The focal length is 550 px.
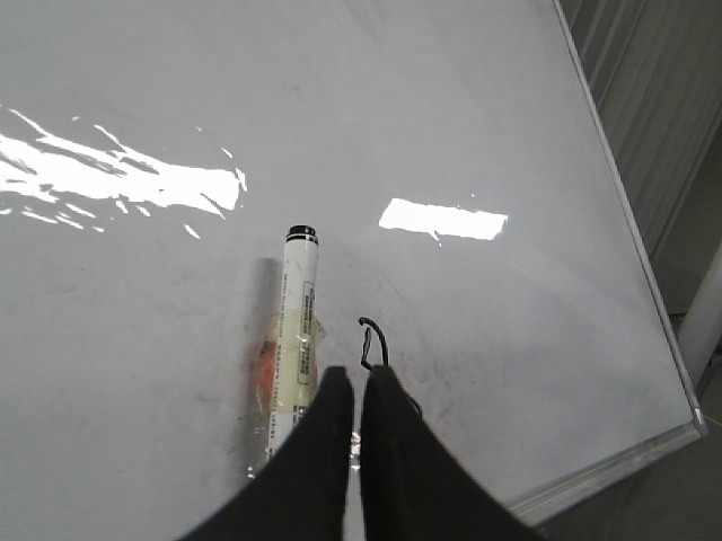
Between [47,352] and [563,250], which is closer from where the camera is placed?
[47,352]

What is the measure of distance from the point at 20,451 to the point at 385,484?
13.6cm

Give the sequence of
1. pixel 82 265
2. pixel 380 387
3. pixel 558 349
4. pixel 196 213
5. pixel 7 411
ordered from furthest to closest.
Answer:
pixel 558 349 > pixel 196 213 > pixel 82 265 > pixel 7 411 > pixel 380 387

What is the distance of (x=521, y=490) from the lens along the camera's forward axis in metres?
0.350

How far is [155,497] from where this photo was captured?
18.6 centimetres

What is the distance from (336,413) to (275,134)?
8.55 inches

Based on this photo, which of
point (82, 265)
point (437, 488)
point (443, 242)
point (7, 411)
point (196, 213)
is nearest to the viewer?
point (437, 488)

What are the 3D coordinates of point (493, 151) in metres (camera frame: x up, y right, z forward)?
(0.080, 0.110, 0.465)

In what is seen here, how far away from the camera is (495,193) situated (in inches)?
17.57

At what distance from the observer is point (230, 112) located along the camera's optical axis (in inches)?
10.57

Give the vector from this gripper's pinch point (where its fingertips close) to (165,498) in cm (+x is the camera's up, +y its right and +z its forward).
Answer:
(-5.1, -6.5, 7.2)

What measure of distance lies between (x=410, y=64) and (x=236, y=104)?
180 mm

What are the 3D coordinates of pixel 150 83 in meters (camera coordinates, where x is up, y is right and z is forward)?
(0.070, -0.090, 0.240)

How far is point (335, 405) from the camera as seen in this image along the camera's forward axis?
9.4 centimetres

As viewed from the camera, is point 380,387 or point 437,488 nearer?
point 437,488

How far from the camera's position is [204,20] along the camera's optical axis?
27.6 centimetres

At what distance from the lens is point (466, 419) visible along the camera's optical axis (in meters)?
0.330

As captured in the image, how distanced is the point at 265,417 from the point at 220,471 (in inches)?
1.16

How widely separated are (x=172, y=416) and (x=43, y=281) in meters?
0.063

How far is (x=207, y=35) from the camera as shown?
0.273 metres

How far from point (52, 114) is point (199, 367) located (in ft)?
0.354

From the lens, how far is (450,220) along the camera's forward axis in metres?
0.388

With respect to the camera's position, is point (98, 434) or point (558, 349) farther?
point (558, 349)

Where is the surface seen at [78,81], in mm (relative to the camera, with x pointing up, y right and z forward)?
(64, -109, 216)

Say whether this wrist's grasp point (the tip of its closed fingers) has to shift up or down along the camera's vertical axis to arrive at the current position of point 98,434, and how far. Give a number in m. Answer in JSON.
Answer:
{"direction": "down", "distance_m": 0.027}

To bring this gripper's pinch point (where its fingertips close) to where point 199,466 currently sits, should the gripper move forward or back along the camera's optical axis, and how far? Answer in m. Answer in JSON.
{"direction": "forward", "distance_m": 0.083}

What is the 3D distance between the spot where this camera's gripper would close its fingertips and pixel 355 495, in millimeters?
148
